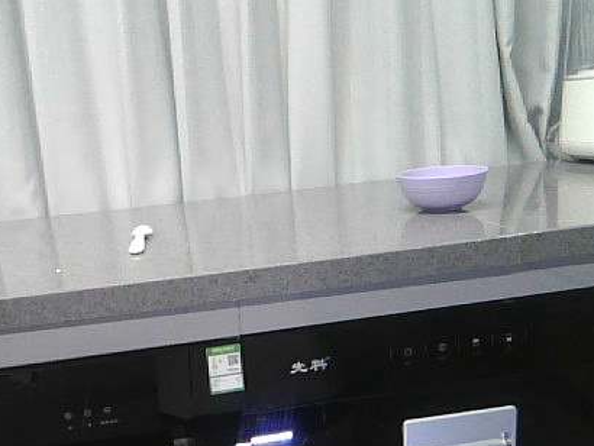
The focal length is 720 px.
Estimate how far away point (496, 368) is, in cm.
98.0
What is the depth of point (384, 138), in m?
1.505
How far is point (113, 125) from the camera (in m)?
1.405
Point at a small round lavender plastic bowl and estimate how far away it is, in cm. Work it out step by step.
Location: (439, 187)
Edge pixels: (402, 188), (481, 188)
Apparent size = 481 − 402 = 79 px
Real size ≈ 11.4 cm
Depth = focal length × real size ÷ apparent size = 720 × 11.4 ÷ 79 = 103.9 cm
